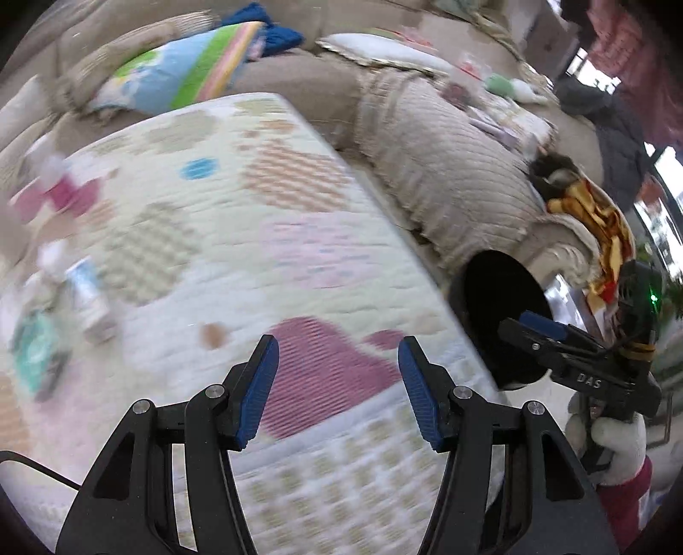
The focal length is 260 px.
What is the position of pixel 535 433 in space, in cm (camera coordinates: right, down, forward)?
(5.9, 4.6, 5.1)

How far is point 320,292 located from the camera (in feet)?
0.74

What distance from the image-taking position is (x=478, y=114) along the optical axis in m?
0.78

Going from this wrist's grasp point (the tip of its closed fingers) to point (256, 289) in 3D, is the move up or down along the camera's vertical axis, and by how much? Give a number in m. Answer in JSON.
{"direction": "up", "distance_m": 0.026}

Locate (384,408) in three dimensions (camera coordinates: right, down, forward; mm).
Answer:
(37, 102, 188)

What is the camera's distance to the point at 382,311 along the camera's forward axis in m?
0.23

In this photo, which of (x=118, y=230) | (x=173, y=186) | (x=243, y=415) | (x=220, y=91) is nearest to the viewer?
(x=243, y=415)

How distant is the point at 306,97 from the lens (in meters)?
0.82

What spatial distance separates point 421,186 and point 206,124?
0.74 m

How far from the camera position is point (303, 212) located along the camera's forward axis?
0.26 metres

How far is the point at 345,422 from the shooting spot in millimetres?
177

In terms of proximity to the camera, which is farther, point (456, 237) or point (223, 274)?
point (456, 237)

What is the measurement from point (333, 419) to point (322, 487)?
0.184 feet

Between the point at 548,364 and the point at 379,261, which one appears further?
the point at 379,261

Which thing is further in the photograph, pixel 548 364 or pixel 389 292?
pixel 389 292

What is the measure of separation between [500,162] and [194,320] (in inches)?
34.52

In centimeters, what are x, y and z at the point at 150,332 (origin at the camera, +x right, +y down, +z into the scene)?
(-15.3, 4.4, 17.2)

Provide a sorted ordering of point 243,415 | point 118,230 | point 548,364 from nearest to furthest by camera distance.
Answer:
point 243,415 → point 548,364 → point 118,230

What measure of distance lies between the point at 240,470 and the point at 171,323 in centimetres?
12.6

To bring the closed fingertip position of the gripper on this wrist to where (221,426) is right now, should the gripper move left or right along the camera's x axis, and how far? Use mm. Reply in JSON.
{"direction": "left", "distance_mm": 34}

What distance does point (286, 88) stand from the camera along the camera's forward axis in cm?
75.8

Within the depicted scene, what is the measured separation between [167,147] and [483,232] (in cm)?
76.9

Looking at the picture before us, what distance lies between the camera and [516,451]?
0.06 metres

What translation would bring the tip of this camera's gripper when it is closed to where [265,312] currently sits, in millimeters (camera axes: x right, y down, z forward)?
(-58, -8, 75)

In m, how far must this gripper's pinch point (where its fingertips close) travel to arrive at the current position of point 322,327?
0.08

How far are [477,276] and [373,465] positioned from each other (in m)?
0.32

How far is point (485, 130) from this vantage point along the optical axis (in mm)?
758
